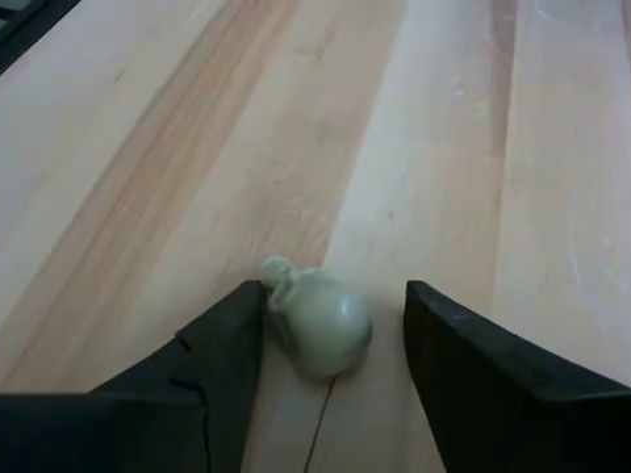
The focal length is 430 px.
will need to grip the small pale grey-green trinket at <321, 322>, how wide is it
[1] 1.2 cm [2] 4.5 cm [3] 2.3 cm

3

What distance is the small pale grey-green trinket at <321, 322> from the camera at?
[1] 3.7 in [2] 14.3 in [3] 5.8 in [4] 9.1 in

1

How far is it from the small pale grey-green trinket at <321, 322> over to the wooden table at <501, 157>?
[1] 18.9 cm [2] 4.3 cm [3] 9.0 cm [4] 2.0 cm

3

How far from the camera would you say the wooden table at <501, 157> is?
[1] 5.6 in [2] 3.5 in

1

